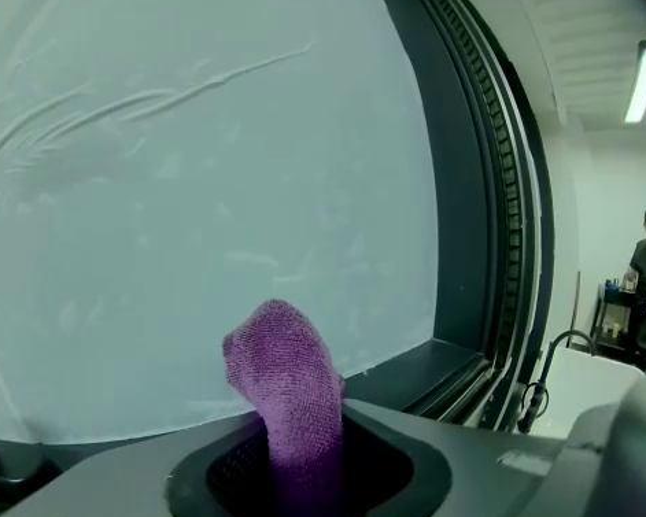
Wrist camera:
Along the viewing direction, how far away is the spot at 365,187?
15.6cm
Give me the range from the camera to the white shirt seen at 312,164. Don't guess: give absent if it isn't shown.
absent
